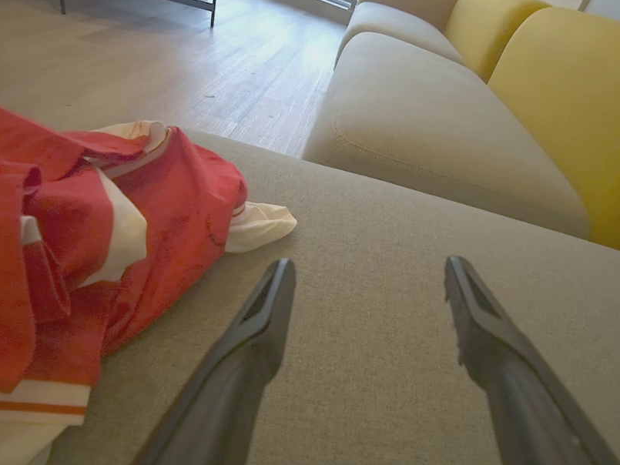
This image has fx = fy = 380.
(1) The point at [551, 218] or the point at [215, 291], which one's closer? Answer in JSON.
Solution: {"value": "point at [215, 291]"}
(2) How far does the camera sit from the point at [360, 164]? I need it in cm. Answer in JSON.
Solution: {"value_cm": 63.8}
(3) Depth to the point at [102, 49], please. I need it in cm. Answer in JSON.
Solution: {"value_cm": 153.5}
(4) How far would I have to move to get from the point at [36, 386] to the point at [407, 379] in a straight line? I need it in cm. Answer in JSON.
Solution: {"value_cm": 19.6}
